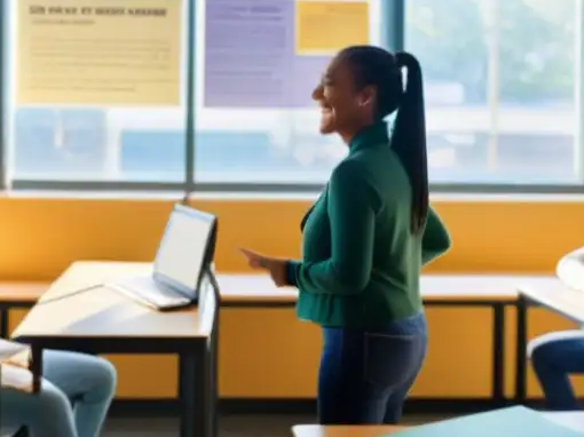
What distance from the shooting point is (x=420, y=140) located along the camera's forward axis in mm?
2709

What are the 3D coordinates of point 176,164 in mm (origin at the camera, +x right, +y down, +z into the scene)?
(-536, -254, 5141)

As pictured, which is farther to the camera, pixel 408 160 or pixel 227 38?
pixel 227 38

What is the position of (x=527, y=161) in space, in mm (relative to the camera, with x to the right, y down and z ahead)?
(1120, -270, 5234)

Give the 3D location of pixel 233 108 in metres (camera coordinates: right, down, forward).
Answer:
(-0.27, -0.51, 5.07)

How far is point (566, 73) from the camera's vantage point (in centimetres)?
522

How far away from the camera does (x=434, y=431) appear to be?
203cm

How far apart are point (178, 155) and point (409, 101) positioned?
2.55 metres

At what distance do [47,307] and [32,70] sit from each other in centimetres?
175

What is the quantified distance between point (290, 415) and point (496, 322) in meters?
1.09

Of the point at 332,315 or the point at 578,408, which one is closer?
the point at 332,315

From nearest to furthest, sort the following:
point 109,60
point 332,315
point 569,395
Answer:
point 332,315
point 569,395
point 109,60

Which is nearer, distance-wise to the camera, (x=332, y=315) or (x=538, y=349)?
(x=332, y=315)

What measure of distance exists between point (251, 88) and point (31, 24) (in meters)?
1.04

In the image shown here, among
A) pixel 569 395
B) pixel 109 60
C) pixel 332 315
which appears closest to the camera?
pixel 332 315

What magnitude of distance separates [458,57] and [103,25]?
5.41ft

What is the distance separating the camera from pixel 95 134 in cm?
511

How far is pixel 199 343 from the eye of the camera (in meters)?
3.13

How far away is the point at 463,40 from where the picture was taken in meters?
5.13

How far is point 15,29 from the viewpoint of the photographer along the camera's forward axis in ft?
16.4

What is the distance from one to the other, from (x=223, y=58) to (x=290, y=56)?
30 centimetres

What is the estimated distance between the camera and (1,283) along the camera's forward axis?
16.1ft
